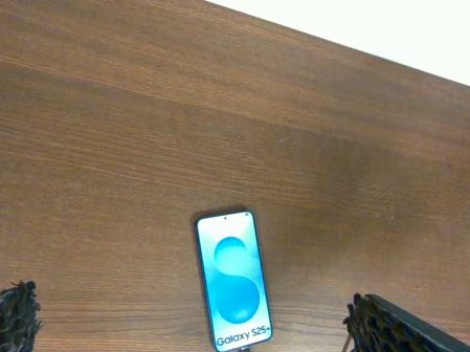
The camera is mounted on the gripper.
How long is the phone in actual size in cm?
=> 15.8
Set the gripper width for the phone: how wide is it in cm?
=> 7.5
please estimate depth for the phone
(Unit: cm)
=> 40.4
